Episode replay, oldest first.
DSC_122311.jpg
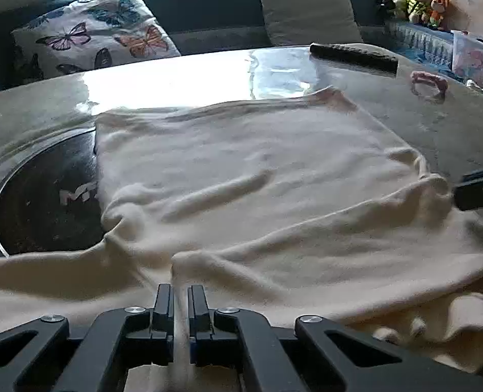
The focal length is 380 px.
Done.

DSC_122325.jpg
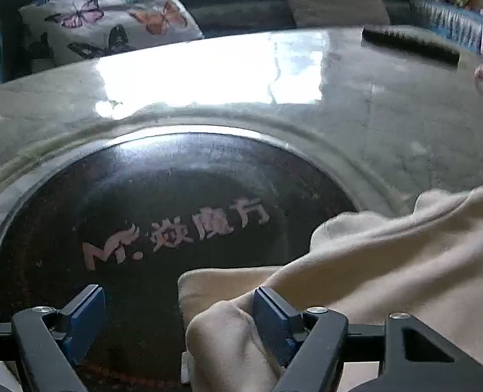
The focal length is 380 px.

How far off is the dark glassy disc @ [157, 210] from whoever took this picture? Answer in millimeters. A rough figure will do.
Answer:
About 228 mm.
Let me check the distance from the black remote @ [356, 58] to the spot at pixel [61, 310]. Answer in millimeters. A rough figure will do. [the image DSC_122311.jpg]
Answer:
About 612 mm.
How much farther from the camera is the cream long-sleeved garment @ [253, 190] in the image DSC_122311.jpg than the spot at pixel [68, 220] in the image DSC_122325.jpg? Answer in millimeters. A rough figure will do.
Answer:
64 mm.
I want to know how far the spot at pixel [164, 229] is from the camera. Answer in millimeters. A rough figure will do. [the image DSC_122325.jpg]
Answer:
About 217 mm.
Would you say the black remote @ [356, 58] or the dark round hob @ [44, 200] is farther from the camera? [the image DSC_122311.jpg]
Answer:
The black remote.
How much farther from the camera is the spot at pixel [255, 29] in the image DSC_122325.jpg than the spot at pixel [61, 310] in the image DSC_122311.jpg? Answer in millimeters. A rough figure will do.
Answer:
1553 mm.
